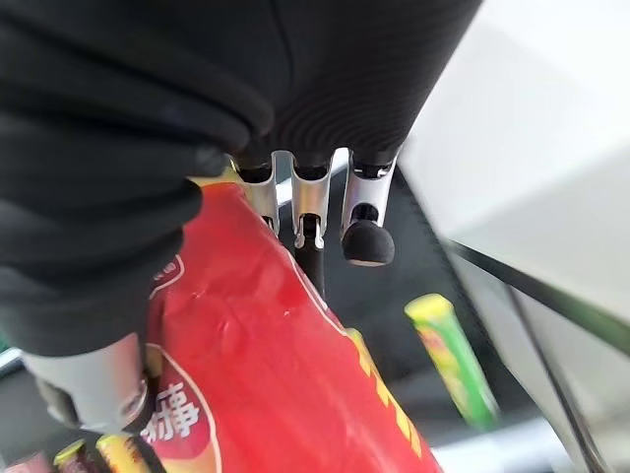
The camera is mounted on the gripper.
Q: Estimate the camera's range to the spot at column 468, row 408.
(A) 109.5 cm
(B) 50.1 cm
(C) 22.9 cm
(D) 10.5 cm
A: (B)
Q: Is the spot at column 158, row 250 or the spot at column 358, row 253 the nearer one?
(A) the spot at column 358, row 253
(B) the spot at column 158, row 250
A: (B)
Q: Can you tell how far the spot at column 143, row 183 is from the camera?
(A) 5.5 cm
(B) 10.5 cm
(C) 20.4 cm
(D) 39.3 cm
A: (A)
